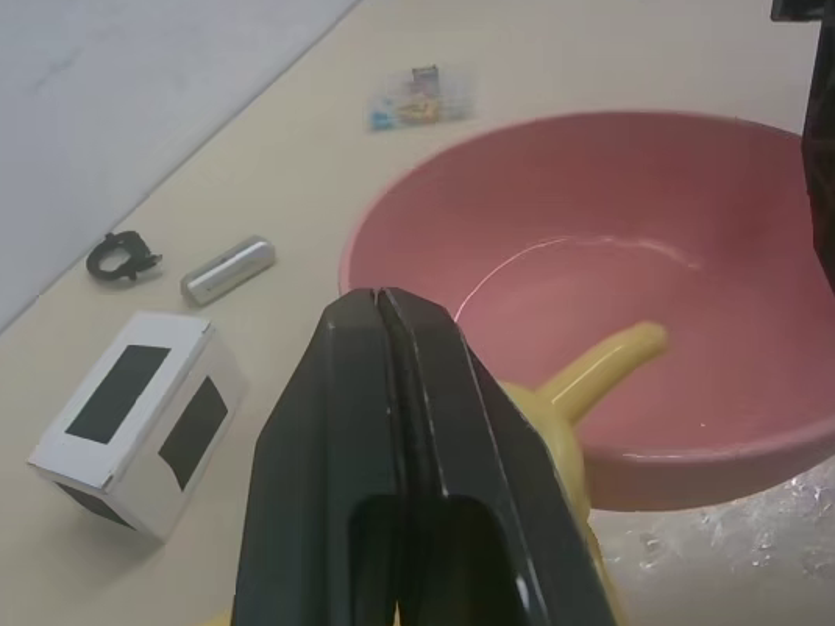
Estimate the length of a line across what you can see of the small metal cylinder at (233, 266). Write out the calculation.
Actual size ≈ 7.3 cm
Endpoints: (184, 297), (271, 244)
Size in pixels = √((271 - 184)² + (297 - 244)²) = 102 px
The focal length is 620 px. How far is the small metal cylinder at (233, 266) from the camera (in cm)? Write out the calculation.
Depth = focal length × actual size / size in pixels = 620 × 7.3 / 102 = 44.4 cm
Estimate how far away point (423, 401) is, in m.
0.065
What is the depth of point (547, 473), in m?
0.061
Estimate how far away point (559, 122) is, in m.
0.251
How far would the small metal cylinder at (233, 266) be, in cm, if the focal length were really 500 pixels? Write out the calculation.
Depth = focal length × actual size / size in pixels = 500 × 7.3 / 102 = 35.8 cm
